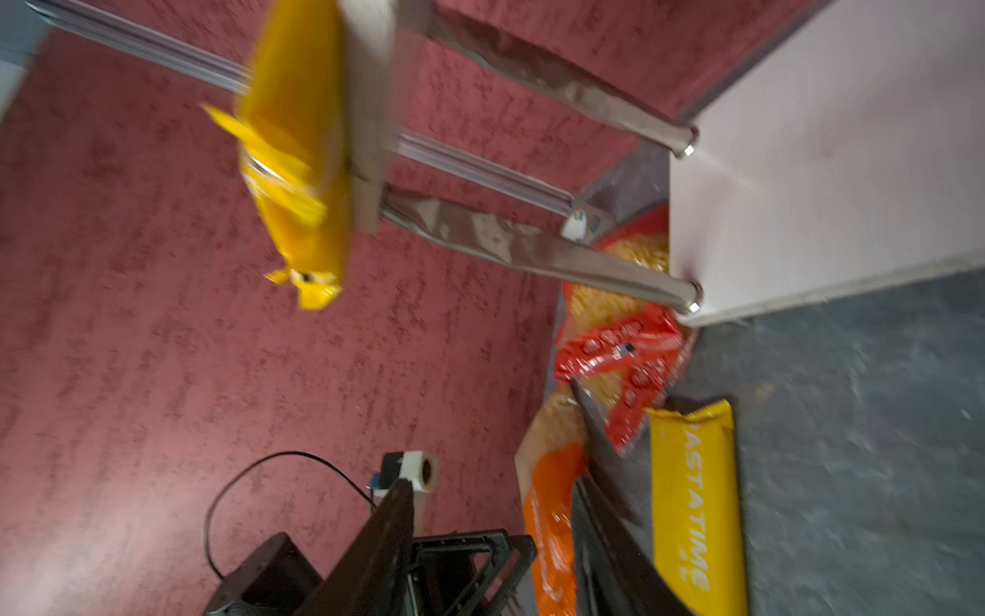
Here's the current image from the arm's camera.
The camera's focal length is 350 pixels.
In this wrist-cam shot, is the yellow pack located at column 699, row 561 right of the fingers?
yes
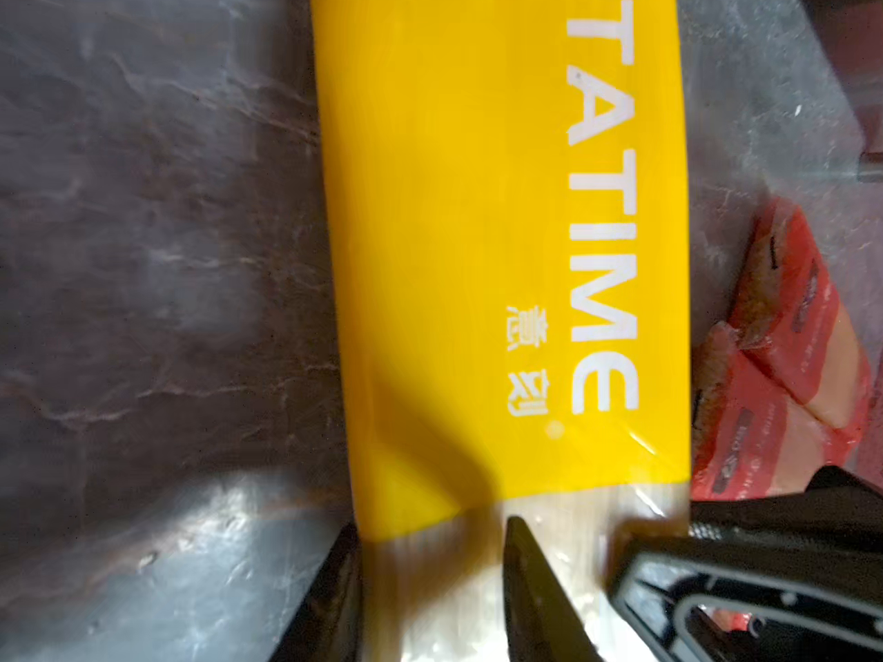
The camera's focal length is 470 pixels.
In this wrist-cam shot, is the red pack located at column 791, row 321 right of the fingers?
yes
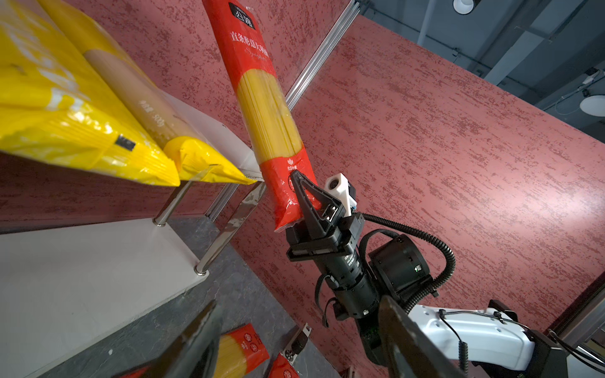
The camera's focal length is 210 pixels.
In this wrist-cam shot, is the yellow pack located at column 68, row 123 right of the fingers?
no
